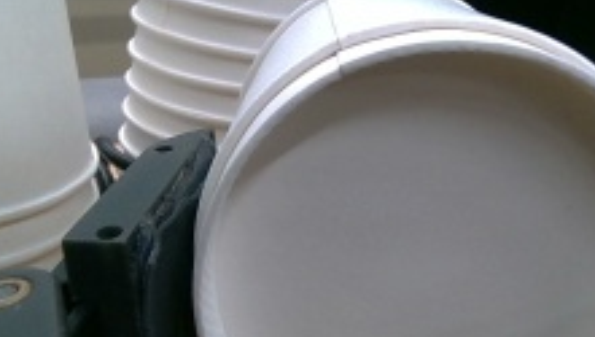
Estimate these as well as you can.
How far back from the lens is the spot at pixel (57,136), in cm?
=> around 19.5 cm
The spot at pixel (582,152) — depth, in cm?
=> around 7.1 cm
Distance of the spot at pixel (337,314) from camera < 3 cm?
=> nope
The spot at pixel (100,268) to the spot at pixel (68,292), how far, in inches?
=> around 0.3 in
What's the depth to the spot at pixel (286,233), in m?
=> around 0.077 m
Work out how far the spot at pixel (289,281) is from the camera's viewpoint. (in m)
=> around 0.078 m
